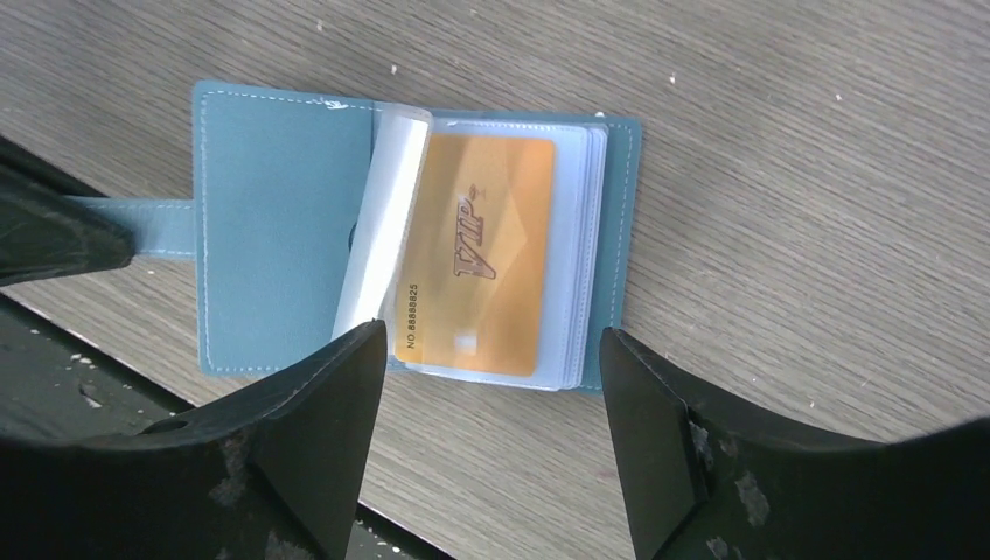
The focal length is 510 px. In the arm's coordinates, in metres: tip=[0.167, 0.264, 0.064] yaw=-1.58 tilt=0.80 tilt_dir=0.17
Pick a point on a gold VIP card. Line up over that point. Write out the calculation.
Gold VIP card: at (468, 292)
Spot straight below the gripper: (506, 319)
Gap right in the picture ~ -0.013 m
Gap up in the picture ~ 0.010 m
Picture right, in the arm's axes = (cos(yaw), sin(yaw)) = (cos(-1.58), sin(-1.58)) = (-0.009, -1.000)
Picture up, in the arm's axes = (-sin(yaw), cos(yaw)) = (1.000, -0.009)
Move = gap right * picture right + gap up * picture up = -0.013 * (-0.009, -1.000) + 0.010 * (1.000, -0.009) = (0.010, 0.013) m
Goal = tip + move = (0.167, 0.264) + (0.010, 0.013) = (0.177, 0.277) m
Distance to move = sqrt(0.010**2 + 0.013**2) = 0.016 m
Lined up to begin with (within 0.02 m)? 0.016 < 0.02, so yes
